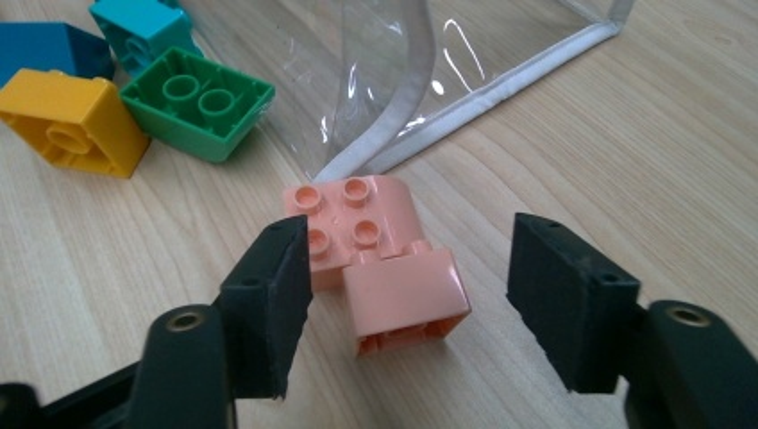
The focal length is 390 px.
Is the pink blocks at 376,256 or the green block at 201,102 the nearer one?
pink blocks
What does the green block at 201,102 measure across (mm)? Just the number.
48
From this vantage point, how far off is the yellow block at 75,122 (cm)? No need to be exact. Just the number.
12
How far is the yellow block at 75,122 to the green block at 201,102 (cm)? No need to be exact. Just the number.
4
